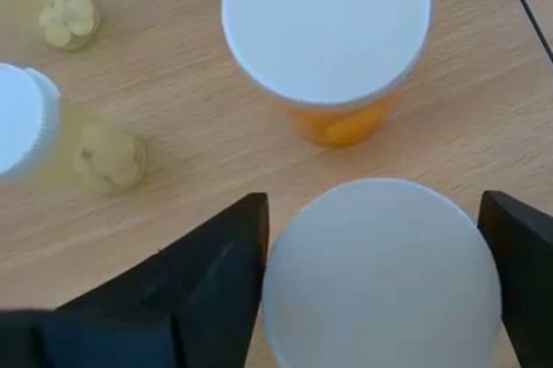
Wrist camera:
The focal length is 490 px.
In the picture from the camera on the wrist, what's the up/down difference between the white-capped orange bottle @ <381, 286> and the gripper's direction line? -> down by 0.3 cm
